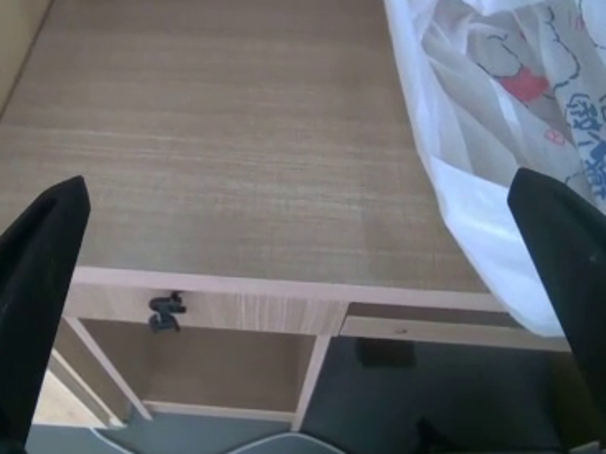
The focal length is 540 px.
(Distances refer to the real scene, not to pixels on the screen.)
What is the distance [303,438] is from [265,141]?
27.94 inches

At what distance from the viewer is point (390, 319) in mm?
497

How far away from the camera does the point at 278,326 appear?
0.52m

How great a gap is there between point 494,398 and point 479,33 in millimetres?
771

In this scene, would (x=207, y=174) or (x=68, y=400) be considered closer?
(x=207, y=174)

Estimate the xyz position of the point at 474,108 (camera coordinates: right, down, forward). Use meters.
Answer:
(0.144, -0.102, 0.477)

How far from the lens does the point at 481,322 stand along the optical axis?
49.9cm

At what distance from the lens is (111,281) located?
1.309 ft

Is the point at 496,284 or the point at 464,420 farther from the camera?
the point at 464,420

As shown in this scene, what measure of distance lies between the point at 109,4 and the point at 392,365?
0.84 meters

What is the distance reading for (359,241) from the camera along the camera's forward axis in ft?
1.39

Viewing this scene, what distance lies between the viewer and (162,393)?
35.77 inches

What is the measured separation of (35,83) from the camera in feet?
1.58

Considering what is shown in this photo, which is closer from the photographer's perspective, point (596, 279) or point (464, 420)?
point (596, 279)

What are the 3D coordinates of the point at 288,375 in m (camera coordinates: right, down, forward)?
(-0.030, 0.259, 0.951)

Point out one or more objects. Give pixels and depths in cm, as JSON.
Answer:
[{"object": "bag", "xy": [577, 122], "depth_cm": 46.3}]

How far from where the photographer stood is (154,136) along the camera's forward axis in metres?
0.46

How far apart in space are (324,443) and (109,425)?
388 mm
